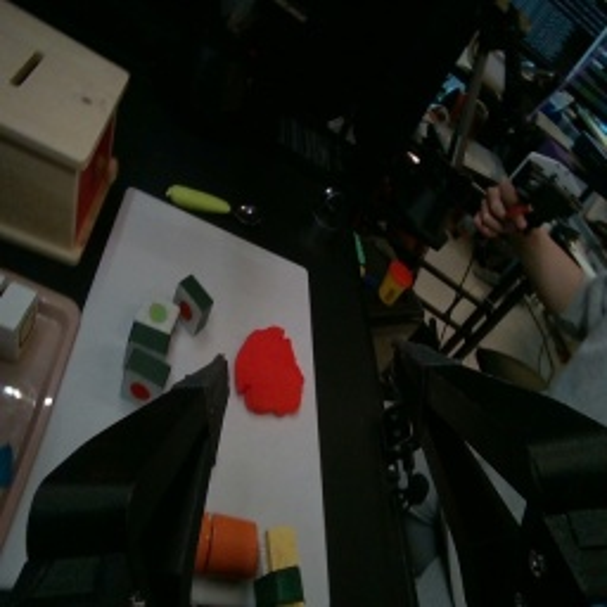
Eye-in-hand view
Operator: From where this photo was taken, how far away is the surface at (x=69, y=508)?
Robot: I'd say 2.7 inches.
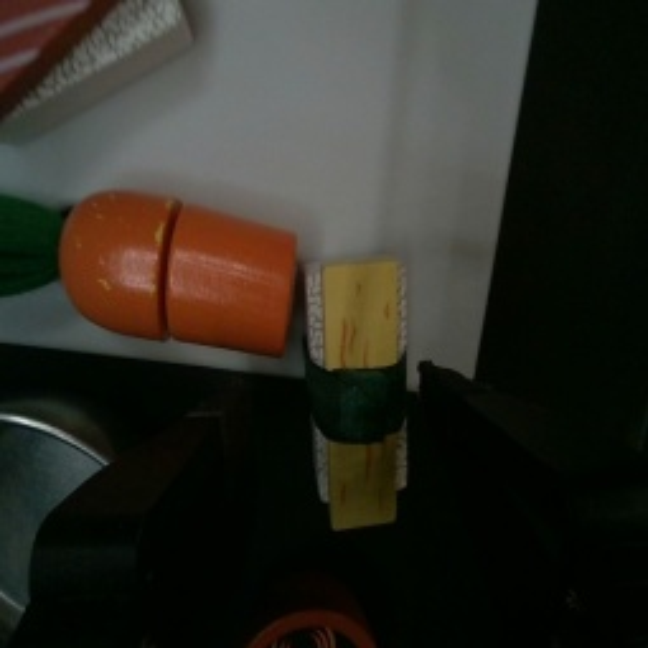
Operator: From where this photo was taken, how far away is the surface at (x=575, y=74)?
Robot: I'd say 6.4 inches.
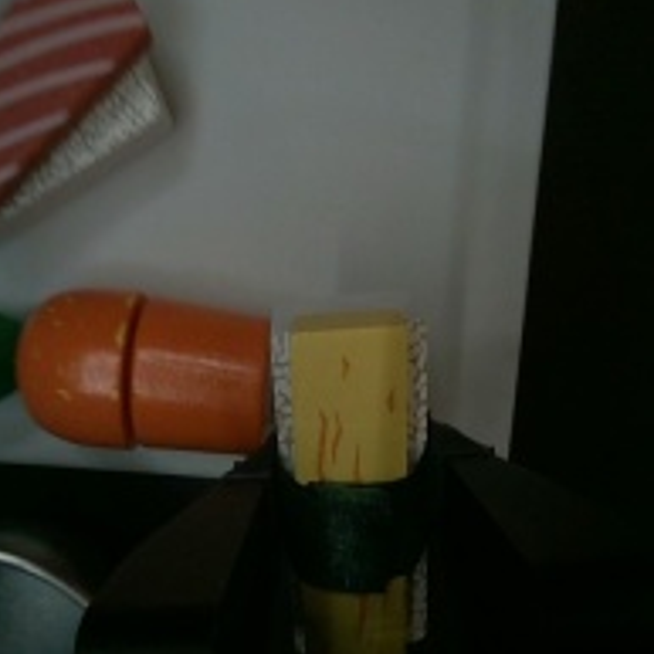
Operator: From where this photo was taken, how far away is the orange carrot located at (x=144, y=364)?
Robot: I'd say 5.6 inches.
